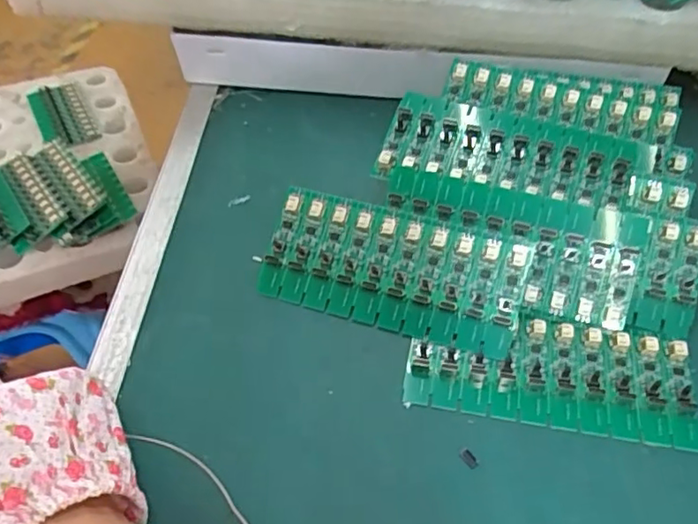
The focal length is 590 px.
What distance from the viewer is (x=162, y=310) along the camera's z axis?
320 mm

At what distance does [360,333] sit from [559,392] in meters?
0.10

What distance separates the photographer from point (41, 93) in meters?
0.80

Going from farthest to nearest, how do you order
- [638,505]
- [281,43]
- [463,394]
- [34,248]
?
[34,248] > [281,43] > [463,394] > [638,505]

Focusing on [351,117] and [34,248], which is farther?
[34,248]

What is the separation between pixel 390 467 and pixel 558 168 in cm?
18.5

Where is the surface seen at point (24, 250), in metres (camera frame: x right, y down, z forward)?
(-0.329, -0.012, 0.627)

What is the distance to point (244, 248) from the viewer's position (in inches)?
13.71

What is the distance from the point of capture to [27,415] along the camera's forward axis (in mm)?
219

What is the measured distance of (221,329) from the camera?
0.31 m

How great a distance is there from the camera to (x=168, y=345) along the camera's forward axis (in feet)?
1.00

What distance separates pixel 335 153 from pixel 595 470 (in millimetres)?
252

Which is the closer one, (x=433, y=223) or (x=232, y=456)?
(x=232, y=456)

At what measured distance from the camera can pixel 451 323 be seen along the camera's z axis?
0.30 m

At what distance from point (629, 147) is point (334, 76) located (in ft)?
0.69

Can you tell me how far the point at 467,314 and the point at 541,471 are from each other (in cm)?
8.3

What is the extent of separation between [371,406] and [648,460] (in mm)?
128

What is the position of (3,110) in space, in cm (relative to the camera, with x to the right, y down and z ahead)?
(-43.0, -18.9, 77.7)

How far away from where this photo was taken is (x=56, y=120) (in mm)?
765

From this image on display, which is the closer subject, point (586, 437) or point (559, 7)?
point (586, 437)

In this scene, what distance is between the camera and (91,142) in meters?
0.73

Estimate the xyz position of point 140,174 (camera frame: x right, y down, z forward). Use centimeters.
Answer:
(-23.9, -10.1, 70.3)

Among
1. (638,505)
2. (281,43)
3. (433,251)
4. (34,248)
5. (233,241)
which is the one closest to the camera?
(638,505)
